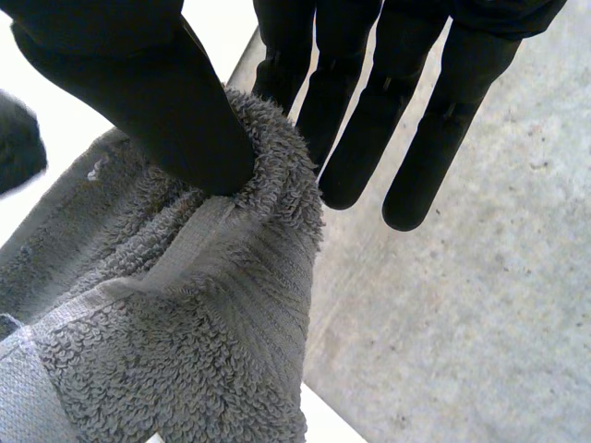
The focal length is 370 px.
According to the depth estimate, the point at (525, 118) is 62 centimeters from the camera.
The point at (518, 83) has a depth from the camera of 64 centimeters.
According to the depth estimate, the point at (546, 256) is 57 centimeters from the camera.
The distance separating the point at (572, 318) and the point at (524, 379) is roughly 12 centimeters.
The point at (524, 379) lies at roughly 56 centimeters from the camera.
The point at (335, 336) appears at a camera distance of 72 centimeters.
